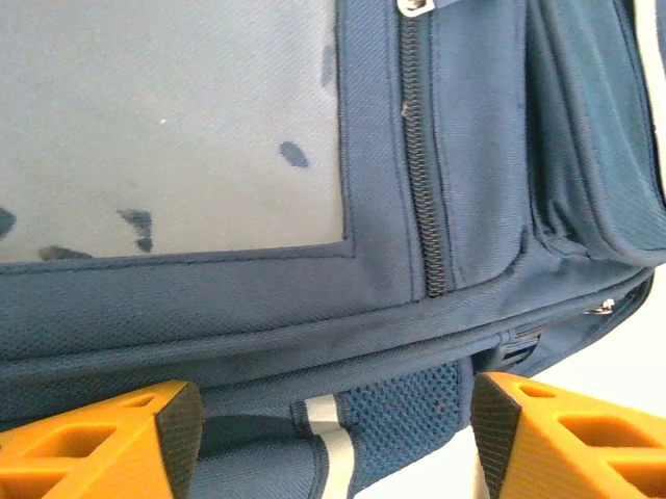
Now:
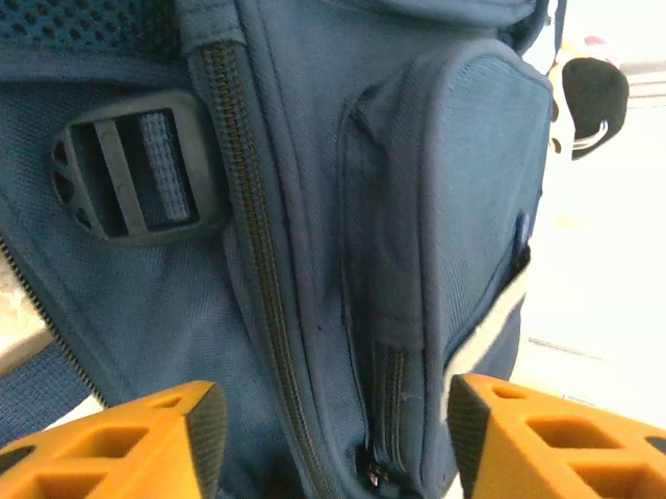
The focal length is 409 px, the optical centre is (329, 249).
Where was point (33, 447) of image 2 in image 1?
on the gripper
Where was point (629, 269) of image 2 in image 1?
out of view
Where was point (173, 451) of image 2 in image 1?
on the gripper
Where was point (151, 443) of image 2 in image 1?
on the gripper
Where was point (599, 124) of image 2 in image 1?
out of view
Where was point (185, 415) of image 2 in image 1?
on the gripper
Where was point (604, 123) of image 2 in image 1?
out of view
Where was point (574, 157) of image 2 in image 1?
out of view
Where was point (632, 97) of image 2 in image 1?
out of view
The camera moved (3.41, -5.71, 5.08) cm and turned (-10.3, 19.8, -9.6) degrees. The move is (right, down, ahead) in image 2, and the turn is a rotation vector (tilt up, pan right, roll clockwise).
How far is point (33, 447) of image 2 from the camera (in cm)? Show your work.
In image 1: it moves with the camera, so can't triangulate
Depth by eye ~ 6.4 cm
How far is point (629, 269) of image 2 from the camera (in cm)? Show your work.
In image 1: out of view, so can't triangulate
Depth by eye ~ 67.4 cm
